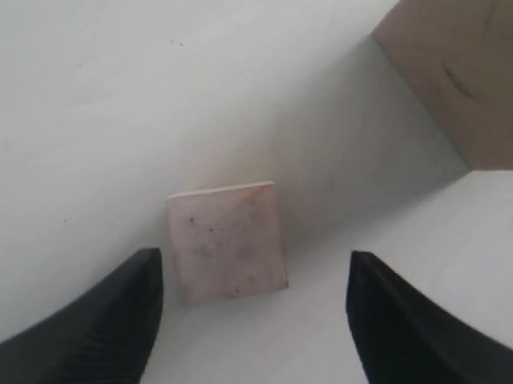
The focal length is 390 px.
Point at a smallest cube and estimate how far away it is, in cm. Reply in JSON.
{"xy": [225, 228], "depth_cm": 14.2}
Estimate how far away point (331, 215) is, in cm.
18.2
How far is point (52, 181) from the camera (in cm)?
17.9
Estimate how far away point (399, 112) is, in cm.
18.4
